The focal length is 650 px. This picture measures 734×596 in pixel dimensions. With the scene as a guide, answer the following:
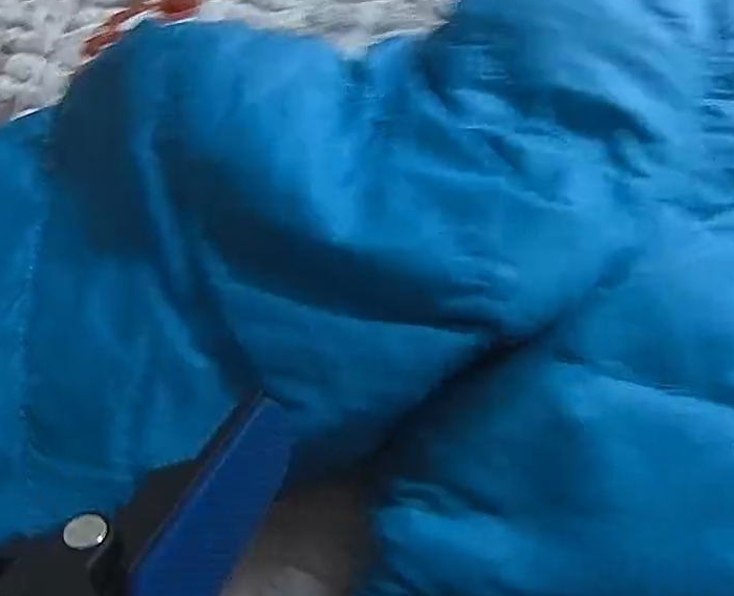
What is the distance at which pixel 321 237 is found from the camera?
0.150 metres

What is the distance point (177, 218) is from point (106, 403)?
5.0 centimetres

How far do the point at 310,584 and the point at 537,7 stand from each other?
0.630ft

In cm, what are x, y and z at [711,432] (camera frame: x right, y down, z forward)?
(8.1, 3.5, 13.9)

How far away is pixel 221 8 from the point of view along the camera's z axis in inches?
9.87

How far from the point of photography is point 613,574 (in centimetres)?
12.7

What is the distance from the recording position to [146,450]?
14.0 centimetres

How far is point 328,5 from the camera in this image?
24.8 centimetres

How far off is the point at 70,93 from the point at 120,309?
0.095 m

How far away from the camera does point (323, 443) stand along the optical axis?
0.144 meters

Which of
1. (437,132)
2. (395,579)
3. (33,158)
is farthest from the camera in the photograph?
(33,158)

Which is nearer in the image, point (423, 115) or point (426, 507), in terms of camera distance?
point (426, 507)

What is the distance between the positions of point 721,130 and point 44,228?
22.3 cm

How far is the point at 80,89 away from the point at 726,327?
0.216 metres

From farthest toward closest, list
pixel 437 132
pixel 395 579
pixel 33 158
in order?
pixel 33 158 → pixel 437 132 → pixel 395 579

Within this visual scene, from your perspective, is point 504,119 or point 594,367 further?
point 504,119

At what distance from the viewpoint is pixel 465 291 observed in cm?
14.0

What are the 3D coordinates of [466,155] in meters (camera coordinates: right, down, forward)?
(0.026, -0.038, 0.170)

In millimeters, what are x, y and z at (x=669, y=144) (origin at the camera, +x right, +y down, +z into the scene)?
(92, -47, 180)

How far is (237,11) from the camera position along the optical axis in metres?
0.249

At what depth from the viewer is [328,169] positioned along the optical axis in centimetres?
16.2

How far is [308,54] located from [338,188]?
63mm

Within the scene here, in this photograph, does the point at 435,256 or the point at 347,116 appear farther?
the point at 347,116
